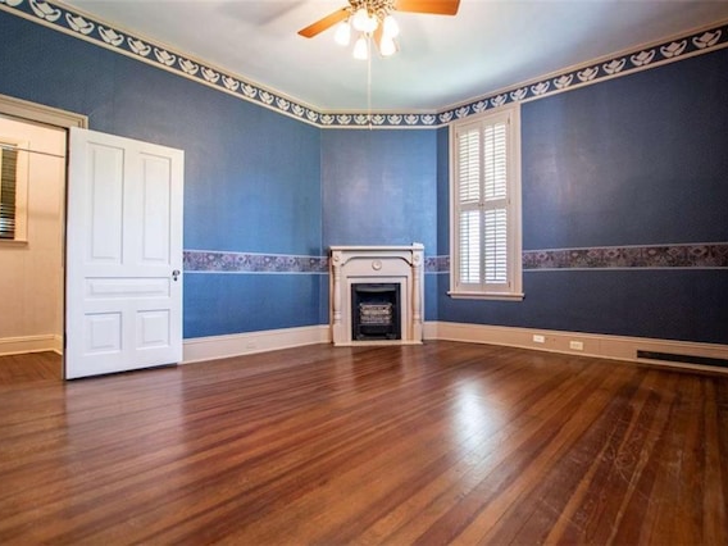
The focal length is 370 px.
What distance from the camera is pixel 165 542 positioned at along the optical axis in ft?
3.78

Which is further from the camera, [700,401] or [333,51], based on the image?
[333,51]

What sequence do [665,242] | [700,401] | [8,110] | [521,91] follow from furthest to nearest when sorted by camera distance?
[521,91]
[665,242]
[8,110]
[700,401]

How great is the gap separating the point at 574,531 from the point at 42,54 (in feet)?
15.1

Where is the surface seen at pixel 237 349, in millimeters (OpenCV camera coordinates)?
(-1415, 858, 4145)

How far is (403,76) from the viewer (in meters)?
4.18

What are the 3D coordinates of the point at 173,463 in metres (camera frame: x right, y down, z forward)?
(-0.86, 0.86, 1.67)

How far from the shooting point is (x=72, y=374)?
3.07 metres

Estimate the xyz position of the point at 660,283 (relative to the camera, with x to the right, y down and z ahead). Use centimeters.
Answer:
(290, 11, 351)

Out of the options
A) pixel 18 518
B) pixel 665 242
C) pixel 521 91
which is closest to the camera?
pixel 18 518

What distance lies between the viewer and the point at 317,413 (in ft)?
7.47

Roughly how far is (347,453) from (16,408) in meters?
2.27

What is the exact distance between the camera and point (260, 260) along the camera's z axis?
14.5ft

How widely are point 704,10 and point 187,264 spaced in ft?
17.4

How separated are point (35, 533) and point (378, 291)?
393 centimetres

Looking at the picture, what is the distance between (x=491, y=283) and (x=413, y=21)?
2974 millimetres

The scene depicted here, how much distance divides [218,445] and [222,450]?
0.24 ft

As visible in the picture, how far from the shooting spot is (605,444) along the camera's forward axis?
71.2 inches

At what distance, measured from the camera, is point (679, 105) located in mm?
3429

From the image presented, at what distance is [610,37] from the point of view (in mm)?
3491

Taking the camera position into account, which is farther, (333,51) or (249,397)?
(333,51)

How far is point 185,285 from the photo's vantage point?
3.83 meters
